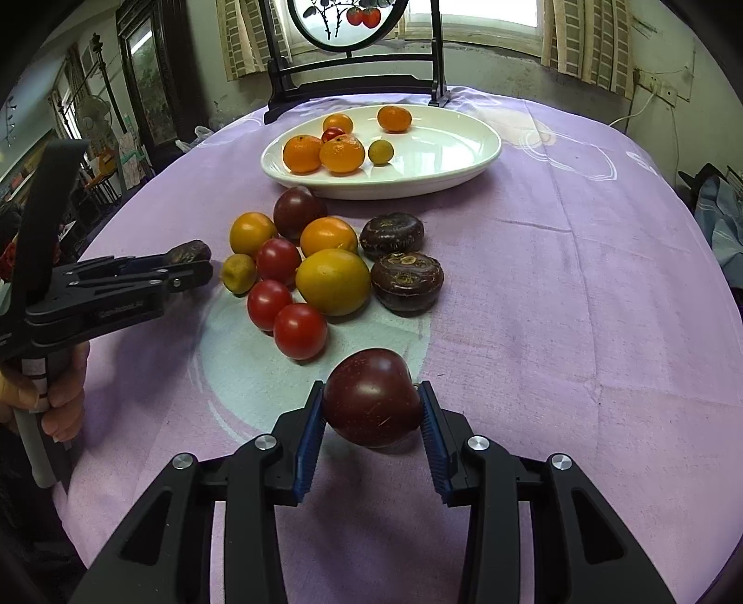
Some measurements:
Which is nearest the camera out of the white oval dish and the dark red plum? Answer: the dark red plum
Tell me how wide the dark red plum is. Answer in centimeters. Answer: 3.5 centimeters
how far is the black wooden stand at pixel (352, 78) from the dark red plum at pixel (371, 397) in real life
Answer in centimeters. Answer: 58.7 centimeters
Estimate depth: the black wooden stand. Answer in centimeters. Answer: 41.4 centimeters
